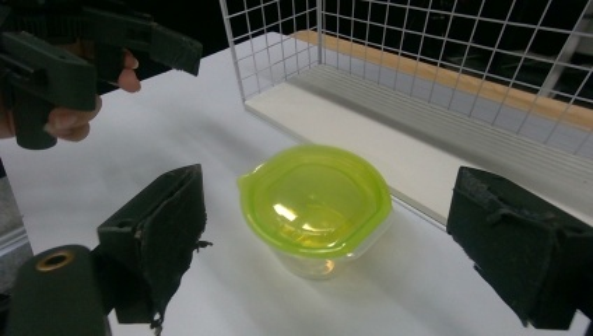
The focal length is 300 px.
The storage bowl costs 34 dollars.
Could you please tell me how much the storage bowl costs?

The storage bowl costs 34 dollars.

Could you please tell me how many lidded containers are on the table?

Just one

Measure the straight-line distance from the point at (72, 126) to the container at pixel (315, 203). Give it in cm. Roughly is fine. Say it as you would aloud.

Nineteen centimetres

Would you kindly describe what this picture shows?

A clear container with a yellow-green lid sits on a white table between dark gripper jaws, with a white wire grid behind it and a hand holding another dark device at the upper left.

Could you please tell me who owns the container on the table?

I'm sorry, but the photo can't tell me who owns it.

